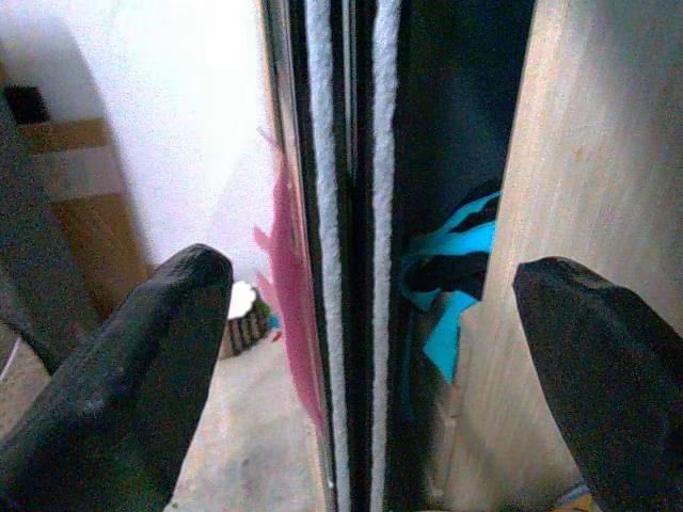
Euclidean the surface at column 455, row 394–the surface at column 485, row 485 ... 16.1 cm
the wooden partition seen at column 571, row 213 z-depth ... 31.0 cm
